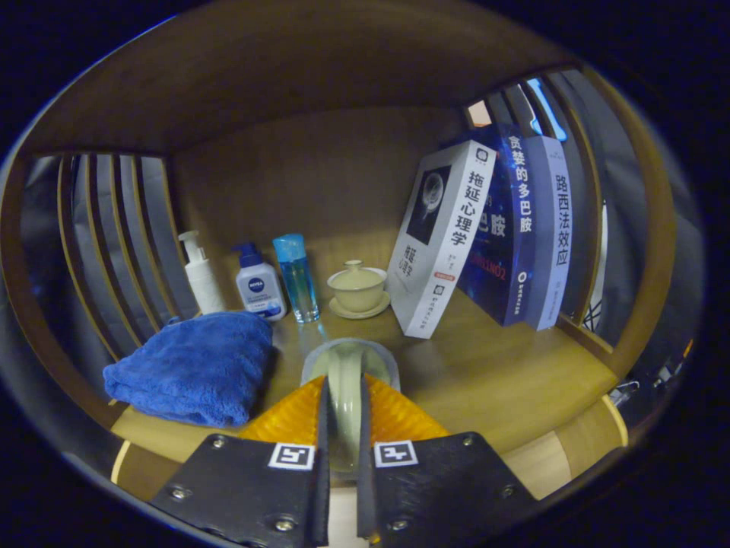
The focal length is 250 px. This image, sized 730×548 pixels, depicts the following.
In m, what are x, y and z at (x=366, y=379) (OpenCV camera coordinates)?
(0.002, 0.067, 0.126)

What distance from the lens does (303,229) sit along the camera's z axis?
38.2cm

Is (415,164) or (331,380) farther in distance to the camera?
(415,164)

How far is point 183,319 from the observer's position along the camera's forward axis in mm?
317

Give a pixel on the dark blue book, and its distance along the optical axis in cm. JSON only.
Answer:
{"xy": [512, 228], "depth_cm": 22.8}

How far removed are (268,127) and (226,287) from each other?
32.6 centimetres

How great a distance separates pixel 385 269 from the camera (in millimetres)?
414

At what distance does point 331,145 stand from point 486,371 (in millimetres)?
399

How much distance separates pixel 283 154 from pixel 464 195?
0.927ft

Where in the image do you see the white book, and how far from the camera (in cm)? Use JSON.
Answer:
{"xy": [439, 237], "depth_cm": 24.8}

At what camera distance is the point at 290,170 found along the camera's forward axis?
13.67 inches

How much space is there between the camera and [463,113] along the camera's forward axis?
322 millimetres

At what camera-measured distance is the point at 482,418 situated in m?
0.149

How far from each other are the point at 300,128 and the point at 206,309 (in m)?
0.362

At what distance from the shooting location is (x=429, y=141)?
349mm

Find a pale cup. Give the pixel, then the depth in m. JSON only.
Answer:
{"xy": [348, 364], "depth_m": 0.135}

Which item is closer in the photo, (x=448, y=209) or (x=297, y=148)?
(x=448, y=209)

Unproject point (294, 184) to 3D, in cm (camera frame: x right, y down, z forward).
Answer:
(-10.7, -16.2, 35.6)

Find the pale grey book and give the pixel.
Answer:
(557, 228)

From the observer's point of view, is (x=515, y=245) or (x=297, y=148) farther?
(x=297, y=148)

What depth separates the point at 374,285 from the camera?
0.313m
